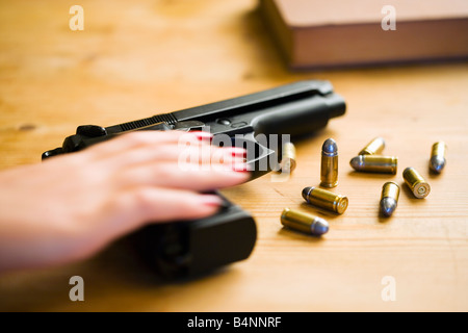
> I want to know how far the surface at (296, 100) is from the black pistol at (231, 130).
roughly 2.5 inches
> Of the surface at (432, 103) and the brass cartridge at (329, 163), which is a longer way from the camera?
the surface at (432, 103)
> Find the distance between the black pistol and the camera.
roughly 17.5 inches
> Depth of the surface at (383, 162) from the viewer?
roughly 18.0 inches
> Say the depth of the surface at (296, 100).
roughly 19.4 inches
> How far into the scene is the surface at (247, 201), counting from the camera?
roughly 17.0 inches
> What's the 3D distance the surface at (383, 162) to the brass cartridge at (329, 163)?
roughly 1.4 inches
